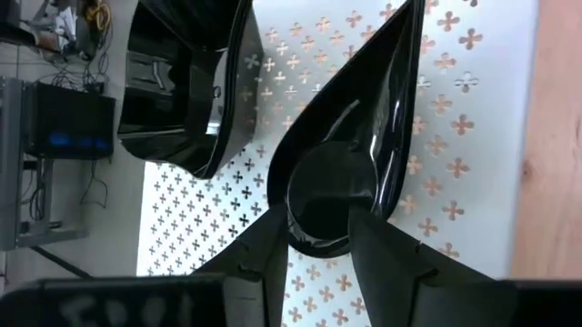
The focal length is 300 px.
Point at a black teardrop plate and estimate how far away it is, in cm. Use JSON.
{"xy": [338, 163], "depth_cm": 12.0}
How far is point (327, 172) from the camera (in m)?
0.121
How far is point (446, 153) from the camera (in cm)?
11.1
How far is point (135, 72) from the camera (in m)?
0.170
